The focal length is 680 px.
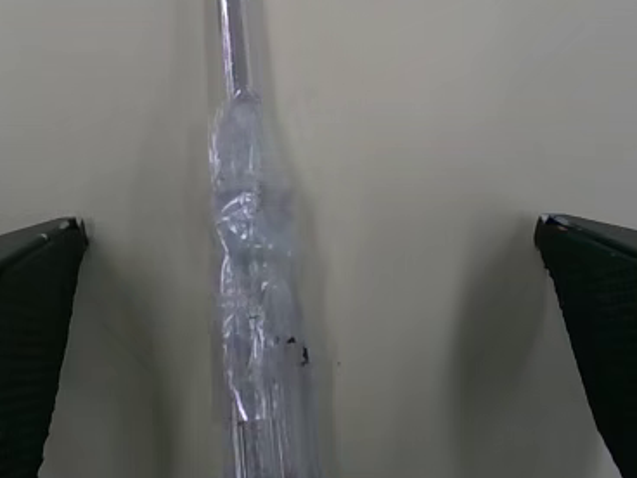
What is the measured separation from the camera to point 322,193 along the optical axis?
107 mm

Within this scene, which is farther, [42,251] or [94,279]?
[94,279]

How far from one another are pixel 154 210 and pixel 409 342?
0.145 ft

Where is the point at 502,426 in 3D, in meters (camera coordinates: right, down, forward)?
(0.027, 0.028, 0.105)

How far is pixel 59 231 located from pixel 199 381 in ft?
0.102

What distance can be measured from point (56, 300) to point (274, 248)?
0.109ft

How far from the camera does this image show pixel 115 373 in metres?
0.102

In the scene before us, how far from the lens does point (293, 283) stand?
0.344ft

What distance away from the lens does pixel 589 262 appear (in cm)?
9.0

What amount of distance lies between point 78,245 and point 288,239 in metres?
0.032

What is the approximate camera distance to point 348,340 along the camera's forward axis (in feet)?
0.341

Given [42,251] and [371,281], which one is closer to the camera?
[42,251]

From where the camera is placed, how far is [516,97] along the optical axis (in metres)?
0.112

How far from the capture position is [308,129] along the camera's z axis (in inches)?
4.29

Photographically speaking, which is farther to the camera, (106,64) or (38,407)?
(106,64)

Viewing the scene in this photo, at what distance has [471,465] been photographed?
104 millimetres

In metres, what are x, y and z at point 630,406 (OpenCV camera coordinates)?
(0.036, 0.019, 0.082)
